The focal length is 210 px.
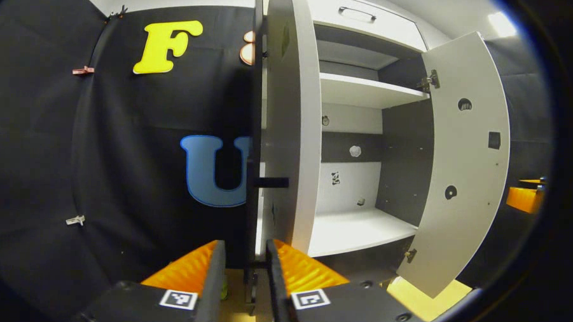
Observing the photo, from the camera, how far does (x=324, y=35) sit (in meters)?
0.41

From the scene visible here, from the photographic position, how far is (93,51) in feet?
1.50

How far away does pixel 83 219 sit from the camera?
0.50 meters

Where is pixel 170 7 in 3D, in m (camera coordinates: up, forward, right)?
(0.845, 0.583, -0.501)

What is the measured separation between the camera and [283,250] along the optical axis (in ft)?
0.41

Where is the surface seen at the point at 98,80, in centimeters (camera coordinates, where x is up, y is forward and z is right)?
(38.3, 51.3, -76.7)

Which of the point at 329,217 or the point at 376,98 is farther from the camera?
the point at 329,217

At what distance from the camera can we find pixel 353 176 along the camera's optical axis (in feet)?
2.46

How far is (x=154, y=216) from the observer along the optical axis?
2.119 feet

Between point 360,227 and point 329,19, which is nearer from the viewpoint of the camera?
point 329,19

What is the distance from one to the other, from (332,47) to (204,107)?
0.51 m

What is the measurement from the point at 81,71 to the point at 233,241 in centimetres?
104.9

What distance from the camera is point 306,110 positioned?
137mm

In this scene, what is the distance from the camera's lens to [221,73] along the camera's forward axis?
2.216 ft

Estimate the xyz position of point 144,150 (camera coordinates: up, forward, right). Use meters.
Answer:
(0.038, 0.617, -0.521)

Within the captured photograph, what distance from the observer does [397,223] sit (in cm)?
59.2

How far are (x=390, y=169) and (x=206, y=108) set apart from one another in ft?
2.43

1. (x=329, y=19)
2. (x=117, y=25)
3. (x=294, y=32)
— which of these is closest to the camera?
(x=294, y=32)

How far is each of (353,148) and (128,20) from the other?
48.19 inches

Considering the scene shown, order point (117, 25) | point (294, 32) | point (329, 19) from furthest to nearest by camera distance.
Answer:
point (117, 25), point (329, 19), point (294, 32)

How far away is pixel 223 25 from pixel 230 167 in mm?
691

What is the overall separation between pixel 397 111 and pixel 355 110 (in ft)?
0.56

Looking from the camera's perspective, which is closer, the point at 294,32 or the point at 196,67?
the point at 294,32
